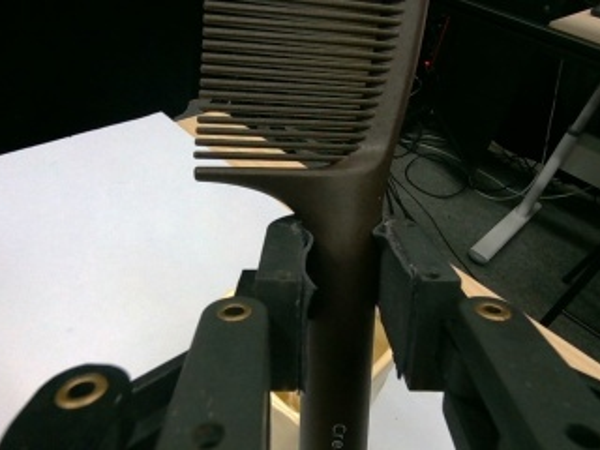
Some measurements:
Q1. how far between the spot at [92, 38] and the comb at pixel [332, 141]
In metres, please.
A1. 0.834

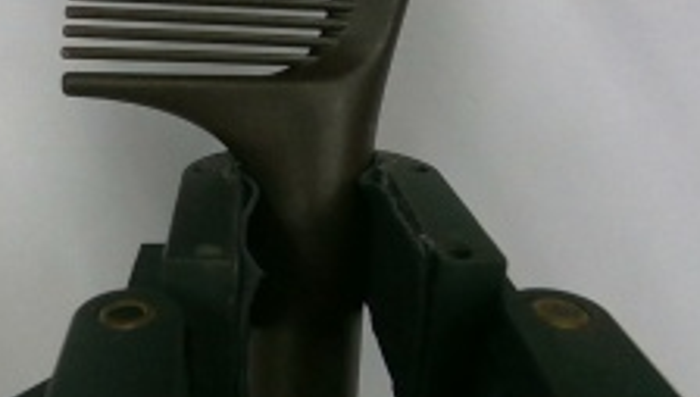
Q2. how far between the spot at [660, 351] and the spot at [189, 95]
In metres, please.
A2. 0.129

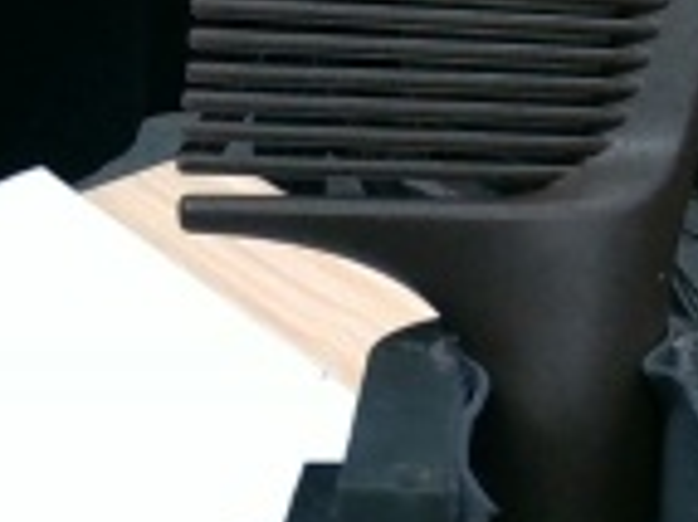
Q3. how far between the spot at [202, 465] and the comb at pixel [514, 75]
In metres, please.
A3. 0.293

